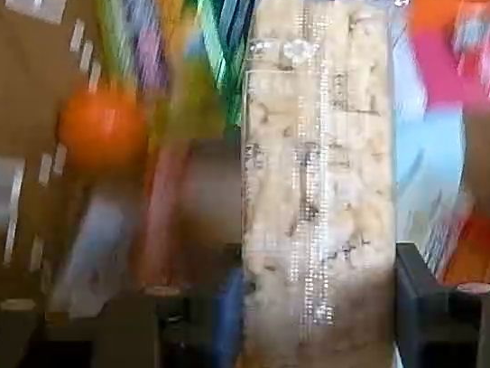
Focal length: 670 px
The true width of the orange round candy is 3.5 cm.
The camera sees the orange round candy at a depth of 23.4 cm.
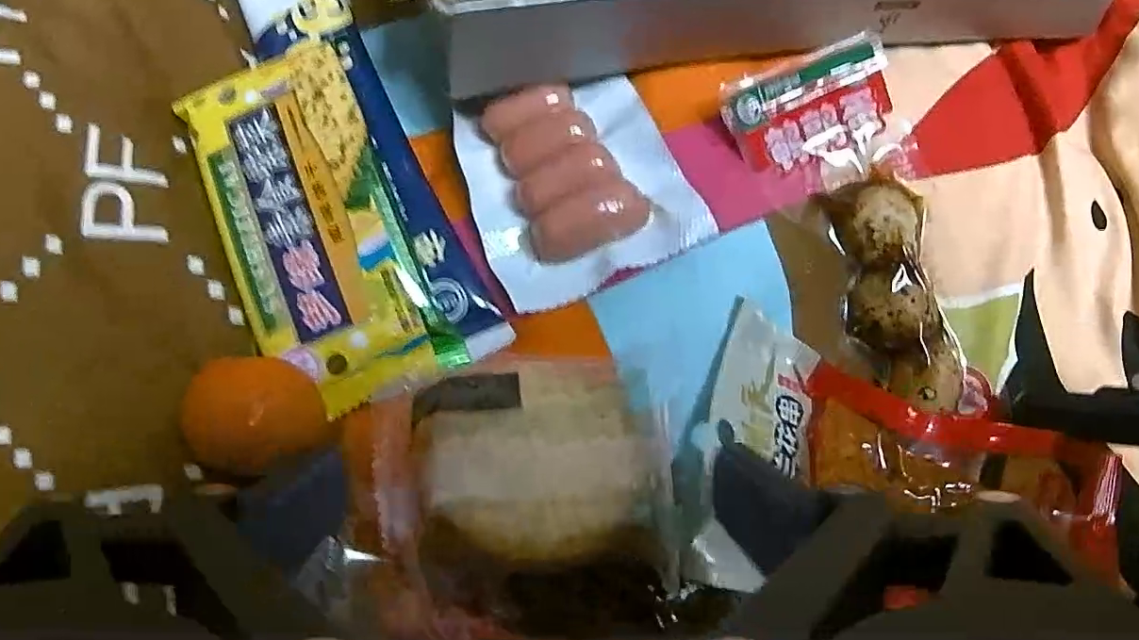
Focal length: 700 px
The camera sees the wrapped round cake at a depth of 14.6 cm.
